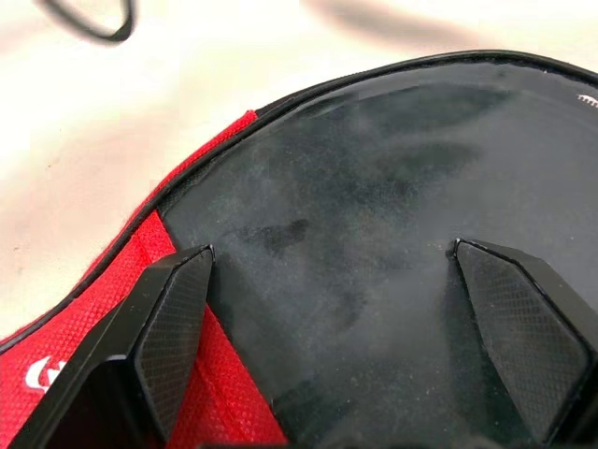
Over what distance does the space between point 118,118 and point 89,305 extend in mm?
87

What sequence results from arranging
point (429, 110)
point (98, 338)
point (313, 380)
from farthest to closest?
point (429, 110)
point (313, 380)
point (98, 338)

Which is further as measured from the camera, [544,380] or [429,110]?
[429,110]

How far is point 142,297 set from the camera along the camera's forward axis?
69 millimetres

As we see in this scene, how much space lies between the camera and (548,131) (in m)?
0.119

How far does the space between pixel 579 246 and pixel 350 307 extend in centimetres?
6.7

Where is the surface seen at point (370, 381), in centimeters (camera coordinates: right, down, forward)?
(1.8, 3.8, 8.9)

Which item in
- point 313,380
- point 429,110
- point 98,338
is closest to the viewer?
point 98,338

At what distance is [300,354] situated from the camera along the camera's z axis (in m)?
0.092

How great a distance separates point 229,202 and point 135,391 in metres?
0.062

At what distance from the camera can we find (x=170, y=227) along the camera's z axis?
0.108 m

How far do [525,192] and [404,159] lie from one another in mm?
38

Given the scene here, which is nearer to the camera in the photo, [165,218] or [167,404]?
[167,404]

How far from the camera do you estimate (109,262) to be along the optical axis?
107 millimetres

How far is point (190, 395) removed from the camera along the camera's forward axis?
0.274 ft

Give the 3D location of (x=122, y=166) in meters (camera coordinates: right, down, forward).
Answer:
(-0.064, -0.022, 0.137)

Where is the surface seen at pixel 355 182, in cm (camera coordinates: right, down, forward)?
(1.9, -1.3, 11.5)

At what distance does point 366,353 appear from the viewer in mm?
92

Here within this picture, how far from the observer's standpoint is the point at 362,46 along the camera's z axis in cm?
15.8

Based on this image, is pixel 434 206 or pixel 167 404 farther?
pixel 434 206

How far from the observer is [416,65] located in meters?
0.142

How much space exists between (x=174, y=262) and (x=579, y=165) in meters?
0.123

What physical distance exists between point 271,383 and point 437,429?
4.0 centimetres
